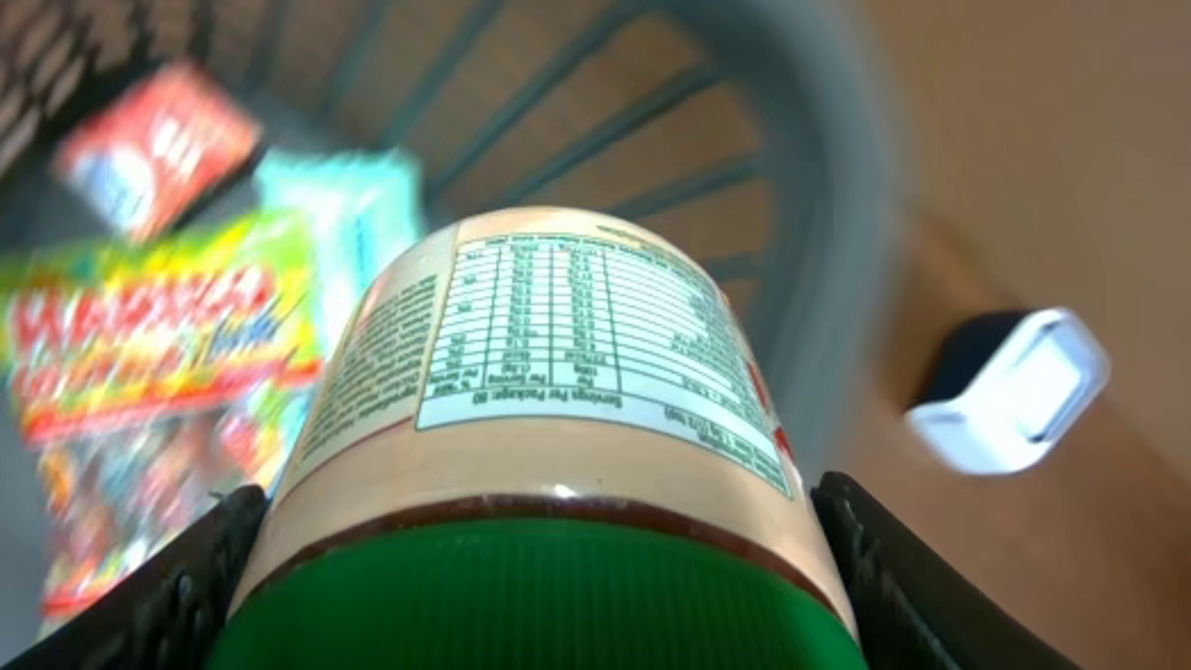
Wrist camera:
What does the colourful snack packet @ x=169, y=142 measure across? 3.1in
Estimate how far from the lens the colourful snack packet @ x=169, y=142 is. 13.6in
